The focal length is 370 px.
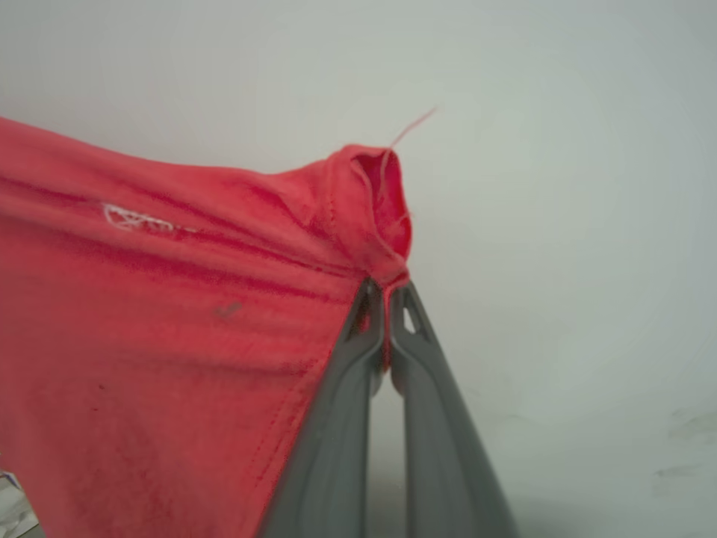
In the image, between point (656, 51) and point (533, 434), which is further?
point (533, 434)

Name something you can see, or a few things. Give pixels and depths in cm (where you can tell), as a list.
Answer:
- pale wall (715, 427): 36.1 cm
- garment (131, 321)

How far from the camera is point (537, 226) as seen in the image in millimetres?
275

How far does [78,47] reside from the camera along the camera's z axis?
0.257 metres

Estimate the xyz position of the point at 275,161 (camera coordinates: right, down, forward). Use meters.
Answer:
(-0.061, -0.079, 0.272)

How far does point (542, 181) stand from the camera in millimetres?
258

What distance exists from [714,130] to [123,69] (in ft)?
1.358

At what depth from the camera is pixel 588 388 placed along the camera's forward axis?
346mm

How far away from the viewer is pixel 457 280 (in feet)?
0.996

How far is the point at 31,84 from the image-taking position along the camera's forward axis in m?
0.260

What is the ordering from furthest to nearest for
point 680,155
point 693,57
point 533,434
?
1. point 533,434
2. point 680,155
3. point 693,57

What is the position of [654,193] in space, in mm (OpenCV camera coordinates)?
(222, -57, 254)

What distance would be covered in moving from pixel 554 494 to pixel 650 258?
0.333 meters

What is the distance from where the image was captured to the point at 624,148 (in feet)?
0.793

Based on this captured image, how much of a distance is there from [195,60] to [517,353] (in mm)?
351

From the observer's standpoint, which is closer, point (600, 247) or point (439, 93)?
point (439, 93)

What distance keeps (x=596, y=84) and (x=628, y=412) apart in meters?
0.328

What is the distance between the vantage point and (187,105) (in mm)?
258
